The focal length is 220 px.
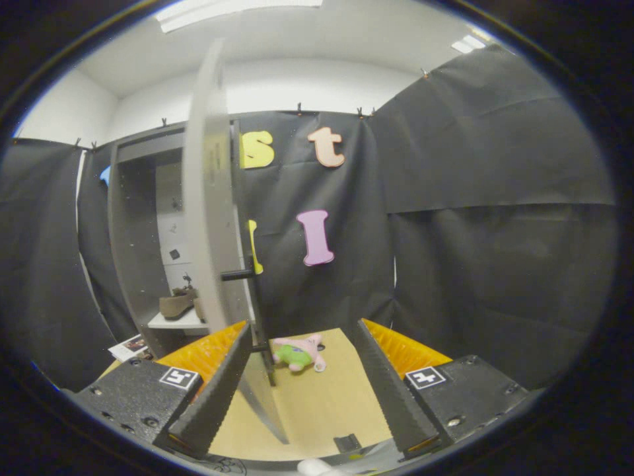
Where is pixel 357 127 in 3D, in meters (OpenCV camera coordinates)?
(0.257, -0.767, 1.136)

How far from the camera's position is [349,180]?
1.12 meters

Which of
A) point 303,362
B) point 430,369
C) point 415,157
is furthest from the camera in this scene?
point 415,157

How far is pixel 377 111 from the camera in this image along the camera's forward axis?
1.05 meters

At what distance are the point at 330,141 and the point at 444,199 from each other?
707mm

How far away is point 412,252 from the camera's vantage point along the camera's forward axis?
39.94 inches

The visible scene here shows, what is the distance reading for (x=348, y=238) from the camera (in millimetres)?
1136

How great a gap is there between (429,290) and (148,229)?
121.8 cm

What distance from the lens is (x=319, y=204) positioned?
3.603 ft

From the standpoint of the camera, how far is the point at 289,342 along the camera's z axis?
0.72 metres

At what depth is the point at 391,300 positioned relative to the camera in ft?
3.90

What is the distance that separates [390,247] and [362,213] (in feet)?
0.89

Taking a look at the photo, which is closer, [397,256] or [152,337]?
[152,337]

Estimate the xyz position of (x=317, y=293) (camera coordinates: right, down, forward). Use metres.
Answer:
(0.005, 0.334, 1.112)

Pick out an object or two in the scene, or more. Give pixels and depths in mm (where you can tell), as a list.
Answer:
- white shelf (172,322): 470 mm
- dark bar handle (238,274)
- grey shoe cabinet (135,219): 503 mm
- printed card (130,346)
- tan floor board (320,403): 456 mm

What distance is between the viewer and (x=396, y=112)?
0.90 metres

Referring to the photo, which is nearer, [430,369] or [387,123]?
[430,369]

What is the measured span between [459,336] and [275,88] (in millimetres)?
1880
